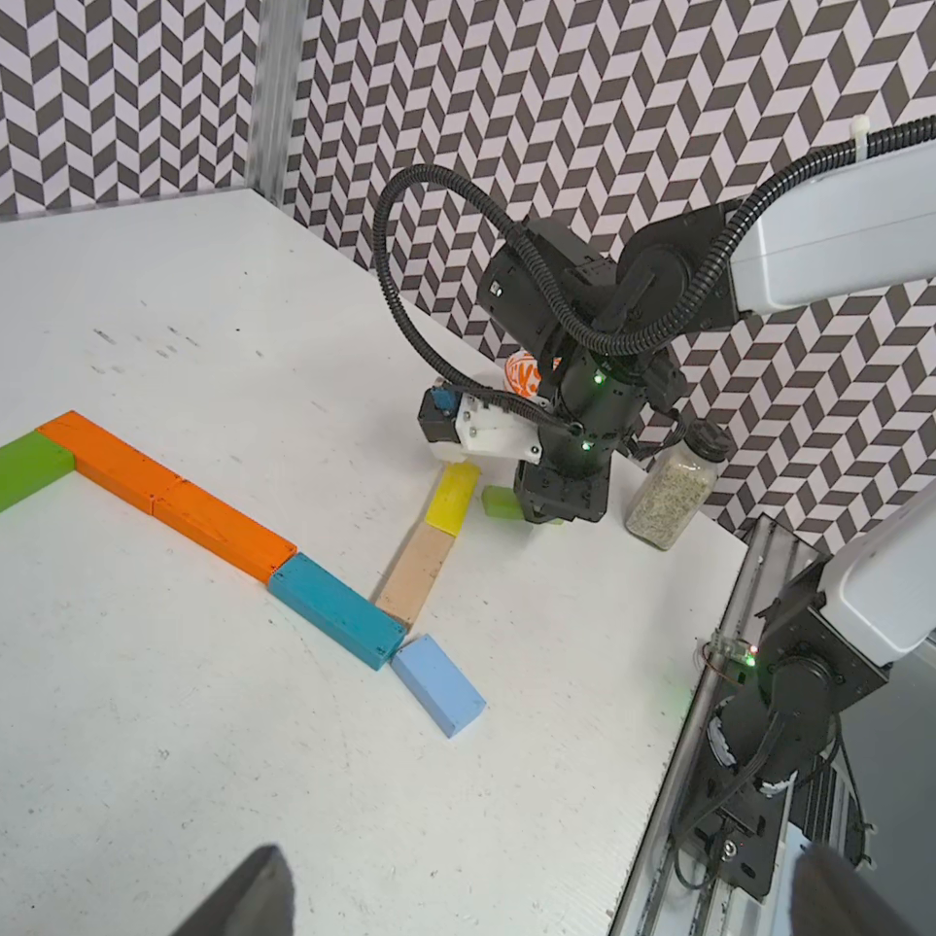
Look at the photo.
how much left or right till im lined up with the wood block at (409, 582)
Use centimeters. Format: JSON Positive means left. -> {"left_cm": 7}
In which direction and by how much should the end effector translate sideways to align with the yellow block at (448, 509)? Use centimeters. Format: JSON Count left as positive. -> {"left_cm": 5}
You're trying to reach the green block at (26, 465). Move left or right? Format: JSON -> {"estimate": "left"}
How far ahead of the fingertips, along the approach axis, is the yellow block at (448, 509)? Use centimeters. Format: JSON -> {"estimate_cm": 40}
